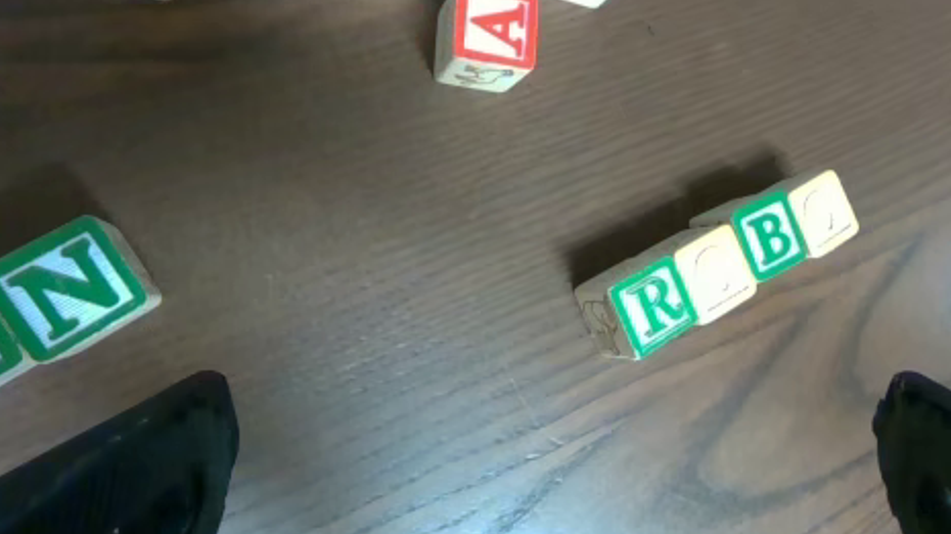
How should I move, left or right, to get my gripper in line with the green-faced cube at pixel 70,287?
Left.
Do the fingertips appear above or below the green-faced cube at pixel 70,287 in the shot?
Below.
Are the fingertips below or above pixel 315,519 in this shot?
Above.
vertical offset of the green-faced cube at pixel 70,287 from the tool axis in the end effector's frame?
Down: 1.2 in.
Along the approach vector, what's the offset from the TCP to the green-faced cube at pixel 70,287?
About 2.8 in.
